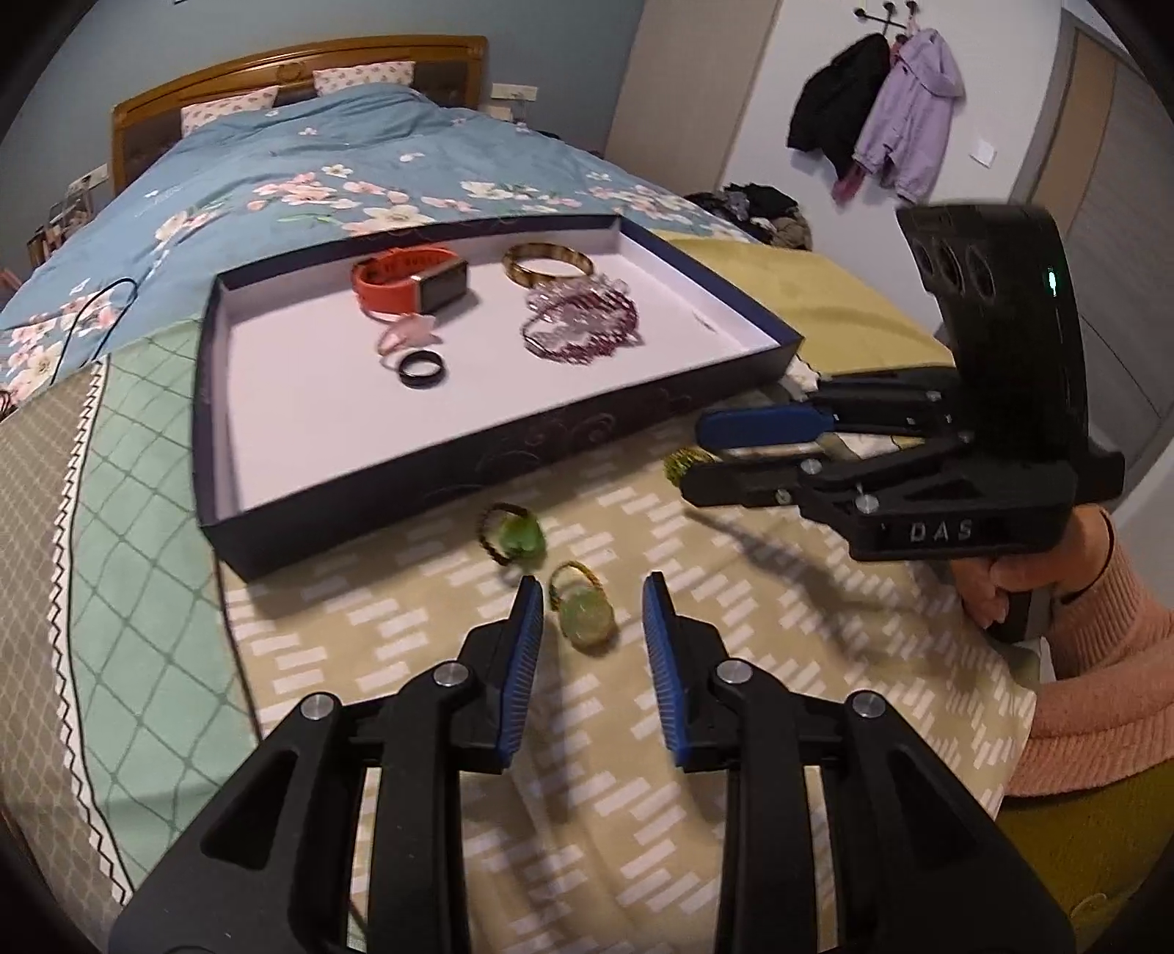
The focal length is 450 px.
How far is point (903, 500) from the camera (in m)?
0.104
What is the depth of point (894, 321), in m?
0.413
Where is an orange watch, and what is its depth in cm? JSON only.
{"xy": [417, 279], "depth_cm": 19.7}
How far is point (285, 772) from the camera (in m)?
0.049
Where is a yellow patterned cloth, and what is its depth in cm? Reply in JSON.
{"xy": [593, 846], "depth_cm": 8.9}
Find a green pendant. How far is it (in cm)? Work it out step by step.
Location: (585, 610)
Opposite edges: (561, 629), (610, 605)
Span in the image = √((610 − 561)² + (629 − 605)²) = 55 px
Physical span ≈ 1.6 cm
Distance = focal length × physical span ÷ span in the image = 450 × 1.6 ÷ 55 = 13.1 cm
